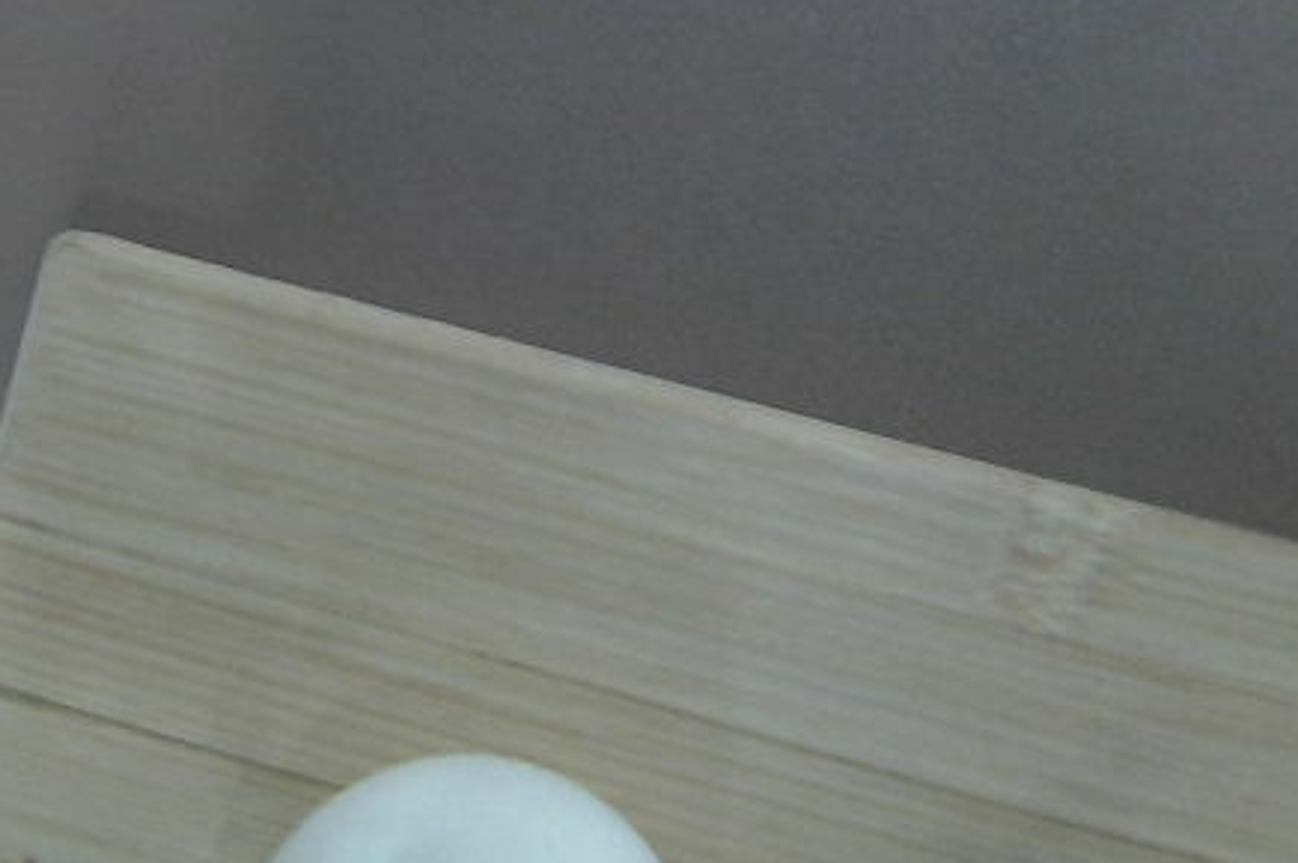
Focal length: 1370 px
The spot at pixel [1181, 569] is 1.8 centimetres above the table.
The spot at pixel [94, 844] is 1.9 centimetres above the table.
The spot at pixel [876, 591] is 1.8 centimetres above the table.
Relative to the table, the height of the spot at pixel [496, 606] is 1.9 centimetres.
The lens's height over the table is 21.0 centimetres.
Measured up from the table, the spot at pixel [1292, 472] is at 0.0 centimetres.
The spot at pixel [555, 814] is 3.9 centimetres above the table.
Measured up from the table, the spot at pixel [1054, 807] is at 1.9 centimetres.
